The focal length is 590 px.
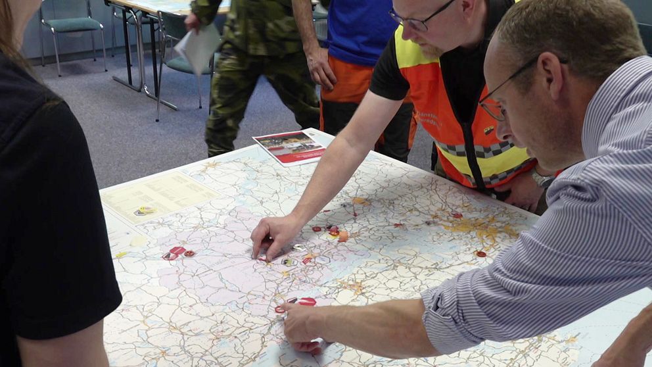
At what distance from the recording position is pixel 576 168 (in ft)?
2.46

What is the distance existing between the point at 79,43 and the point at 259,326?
5.23 m

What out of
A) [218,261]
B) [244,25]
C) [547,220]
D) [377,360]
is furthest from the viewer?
[244,25]

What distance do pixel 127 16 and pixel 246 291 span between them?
4.90 m

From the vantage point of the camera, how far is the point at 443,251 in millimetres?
1402

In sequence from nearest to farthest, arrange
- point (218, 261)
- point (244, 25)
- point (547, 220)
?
point (547, 220) < point (218, 261) < point (244, 25)

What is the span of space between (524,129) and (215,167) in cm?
105

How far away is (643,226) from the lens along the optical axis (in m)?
0.67

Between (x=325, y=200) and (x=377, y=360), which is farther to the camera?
(x=325, y=200)

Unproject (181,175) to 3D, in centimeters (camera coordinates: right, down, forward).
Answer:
(-42, -2, 171)

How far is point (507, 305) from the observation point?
79cm

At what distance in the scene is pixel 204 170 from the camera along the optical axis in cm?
175

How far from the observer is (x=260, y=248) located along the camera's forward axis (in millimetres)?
1393

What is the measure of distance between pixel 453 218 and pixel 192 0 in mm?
1543

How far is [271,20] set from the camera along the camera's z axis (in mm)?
2404

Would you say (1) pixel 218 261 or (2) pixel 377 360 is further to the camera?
(1) pixel 218 261

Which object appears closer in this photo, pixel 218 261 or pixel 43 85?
pixel 43 85

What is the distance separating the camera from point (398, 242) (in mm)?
1439

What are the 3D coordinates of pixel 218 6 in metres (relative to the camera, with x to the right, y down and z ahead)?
(-0.44, -0.72, 2.39)

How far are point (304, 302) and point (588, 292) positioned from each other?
24.1 inches

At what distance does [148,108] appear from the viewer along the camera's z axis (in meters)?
4.50

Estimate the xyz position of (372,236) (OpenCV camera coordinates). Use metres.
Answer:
(0.12, 0.13, 1.47)

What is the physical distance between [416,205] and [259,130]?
107 inches
